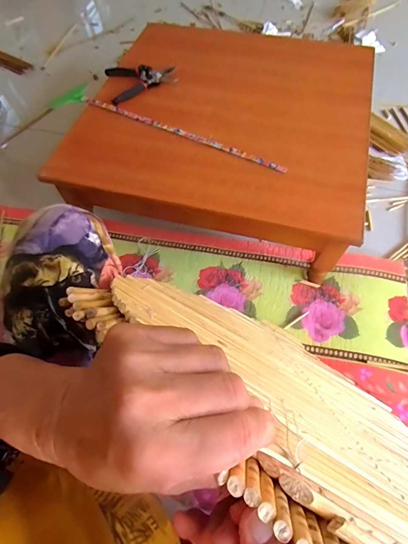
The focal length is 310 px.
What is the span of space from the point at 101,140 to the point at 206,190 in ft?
0.97

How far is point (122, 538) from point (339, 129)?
2.762 ft

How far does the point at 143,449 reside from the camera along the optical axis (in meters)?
0.13

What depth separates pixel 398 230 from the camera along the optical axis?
862 millimetres

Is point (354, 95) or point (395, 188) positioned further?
point (395, 188)

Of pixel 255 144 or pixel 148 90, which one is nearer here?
pixel 255 144

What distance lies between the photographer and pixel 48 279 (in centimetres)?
34.3

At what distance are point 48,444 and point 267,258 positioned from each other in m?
0.71

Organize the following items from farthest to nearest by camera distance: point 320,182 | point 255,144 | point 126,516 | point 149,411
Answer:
point 255,144 > point 320,182 > point 126,516 > point 149,411

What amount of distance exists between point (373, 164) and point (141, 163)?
27.05 inches

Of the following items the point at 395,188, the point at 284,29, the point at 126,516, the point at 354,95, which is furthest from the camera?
the point at 284,29

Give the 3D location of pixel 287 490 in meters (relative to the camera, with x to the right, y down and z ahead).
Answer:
(0.041, 0.108, 0.155)

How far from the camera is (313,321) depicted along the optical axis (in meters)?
0.74

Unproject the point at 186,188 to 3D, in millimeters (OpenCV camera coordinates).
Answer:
(-37, -173, 655)

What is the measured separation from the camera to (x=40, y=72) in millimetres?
1247

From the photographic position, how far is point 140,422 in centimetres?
13.9

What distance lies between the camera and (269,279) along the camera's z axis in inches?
31.62

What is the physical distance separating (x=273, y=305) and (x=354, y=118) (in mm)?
495

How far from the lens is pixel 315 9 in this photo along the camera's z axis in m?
1.42

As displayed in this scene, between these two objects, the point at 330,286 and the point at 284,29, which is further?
the point at 284,29

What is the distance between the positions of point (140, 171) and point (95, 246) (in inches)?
14.75

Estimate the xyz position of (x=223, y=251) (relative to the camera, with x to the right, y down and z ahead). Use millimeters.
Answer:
(53, -56, 850)

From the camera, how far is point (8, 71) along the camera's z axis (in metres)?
1.23
